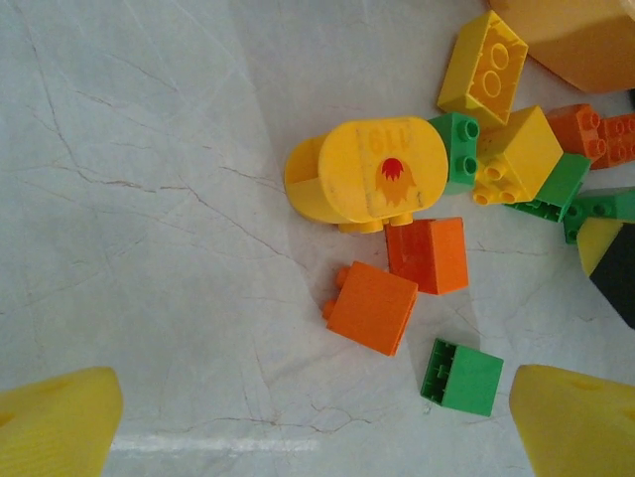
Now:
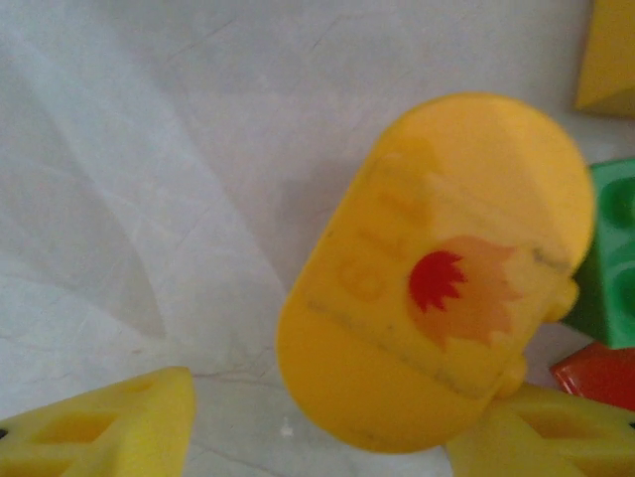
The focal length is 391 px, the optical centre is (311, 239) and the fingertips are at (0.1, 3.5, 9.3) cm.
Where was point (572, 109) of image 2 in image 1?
[434, 106]
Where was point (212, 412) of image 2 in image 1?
[245, 200]
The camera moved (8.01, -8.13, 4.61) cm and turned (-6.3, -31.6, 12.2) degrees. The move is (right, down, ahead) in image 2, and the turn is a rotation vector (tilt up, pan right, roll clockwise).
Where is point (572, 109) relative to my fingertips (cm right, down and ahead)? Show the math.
Match in image 1: (434, 106)
Lens distortion: small
Corrected for the turn = (434, 106) rotated by (6.3, 31.6, -12.2) degrees = (718, -82)
Parallax in y = -82 - 109 = -191 px
Pixels from centre = -82 - 239 = -321 px
Depth = (focal length * move down - pixels from centre * move ahead) / parallax = (391 * (-8.13) - (-321) * 4.61) / (-191) = (-3178.83 - (-1479.81)) / (-191) = -1699.02 / (-191) = 8.9 cm
Right of the camera = (x - centre x) * depth / focal length = (572 - 311) * 8.9 / 391 = 5.9 cm
Down from the camera = (y - centre y) * depth / focal length = (109 - 239) * 8.9 / 391 = -3.0 cm
Offset = (right, down, depth) - fingertips = (5.9, -3.0, 8.9) - (0.1, 3.5, 9.3) = (5.8, -6.5, -0.4) cm
Would the fingertips close on that exact spot? no
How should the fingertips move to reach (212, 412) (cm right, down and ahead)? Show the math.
Match in image 1: (245, 200)
Lens distortion: small
Corrected for the turn = (245, 200) rotated by (6.3, 31.6, -12.2) degrees = (456, 143)
Parallax in y = 143 - 412 = -269 px
Pixels from centre = 143 - 239 = -96 px
Depth = (focal length * move down - pixels from centre * move ahead) / parallax = (391 * (-8.13) - (-96) * 4.61) / (-269) = (-3178.83 - (-442.56)) / (-269) = -2736.27 / (-269) = 10.2 cm
Right of the camera = (x - centre x) * depth / focal length = (212 - 311) * 10.2 / 391 = -2.6 cm
Down from the camera = (y - centre y) * depth / focal length = (412 - 239) * 10.2 / 391 = 4.5 cm
Offset = (right, down, depth) - fingertips = (-2.6, 4.5, 10.2) - (0.1, 3.5, 9.3) = (-2.7, 1.0, 0.9) cm
Would the fingertips close on that exact spot? maybe
